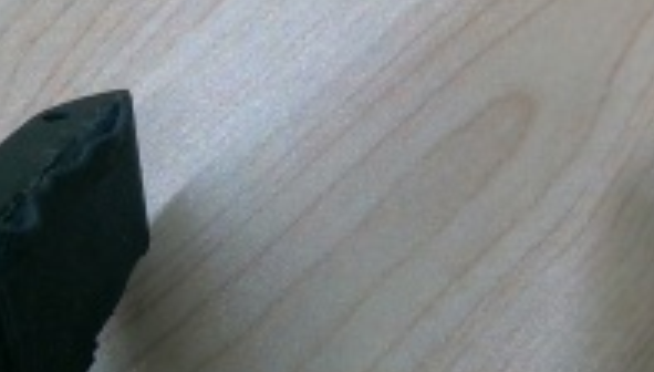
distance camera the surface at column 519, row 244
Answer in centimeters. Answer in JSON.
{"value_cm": 10.2}

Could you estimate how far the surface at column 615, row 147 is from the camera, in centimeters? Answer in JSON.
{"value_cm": 10.7}

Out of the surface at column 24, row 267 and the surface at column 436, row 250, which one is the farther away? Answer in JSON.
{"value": "surface at column 436, row 250"}

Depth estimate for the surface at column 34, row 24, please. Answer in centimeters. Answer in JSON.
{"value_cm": 11.8}

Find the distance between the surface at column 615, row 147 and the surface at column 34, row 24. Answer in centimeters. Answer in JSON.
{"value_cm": 9.4}

